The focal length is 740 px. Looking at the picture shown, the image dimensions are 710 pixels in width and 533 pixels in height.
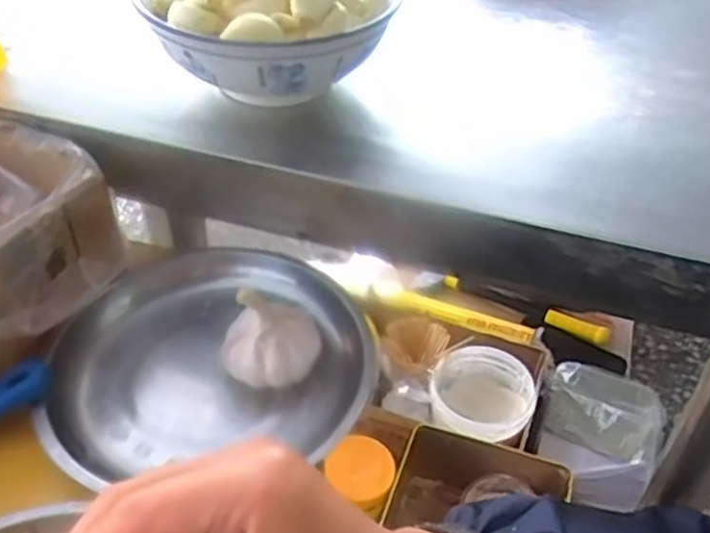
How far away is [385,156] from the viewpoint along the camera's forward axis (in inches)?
17.00

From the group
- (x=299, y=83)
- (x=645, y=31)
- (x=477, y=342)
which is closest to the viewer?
(x=299, y=83)

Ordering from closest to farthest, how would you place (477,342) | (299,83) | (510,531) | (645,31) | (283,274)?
(510,531)
(299,83)
(283,274)
(645,31)
(477,342)

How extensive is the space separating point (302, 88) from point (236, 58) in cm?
4.4

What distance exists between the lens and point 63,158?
1.460 ft

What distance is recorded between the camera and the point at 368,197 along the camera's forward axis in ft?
1.343

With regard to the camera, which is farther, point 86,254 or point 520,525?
point 86,254

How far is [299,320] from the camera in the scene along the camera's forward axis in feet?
1.417

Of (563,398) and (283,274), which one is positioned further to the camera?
(563,398)

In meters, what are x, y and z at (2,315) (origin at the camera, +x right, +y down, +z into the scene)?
(-0.186, 0.025, 0.402)

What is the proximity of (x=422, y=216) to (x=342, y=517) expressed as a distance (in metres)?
0.202

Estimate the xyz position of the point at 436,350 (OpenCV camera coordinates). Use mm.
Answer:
(105, 106, 935)

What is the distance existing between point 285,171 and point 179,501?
232 millimetres

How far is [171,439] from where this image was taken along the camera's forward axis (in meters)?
0.411

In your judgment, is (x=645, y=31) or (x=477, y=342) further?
(x=477, y=342)

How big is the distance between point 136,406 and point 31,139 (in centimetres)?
17.3

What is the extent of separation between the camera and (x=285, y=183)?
0.423 m

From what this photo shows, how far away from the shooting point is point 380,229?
42.6 cm

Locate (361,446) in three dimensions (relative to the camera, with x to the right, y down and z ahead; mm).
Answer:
(9, 204, 843)

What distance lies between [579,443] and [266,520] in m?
0.756

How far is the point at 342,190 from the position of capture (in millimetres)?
413

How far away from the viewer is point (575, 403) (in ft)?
3.018

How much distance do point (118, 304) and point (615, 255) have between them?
0.278 metres
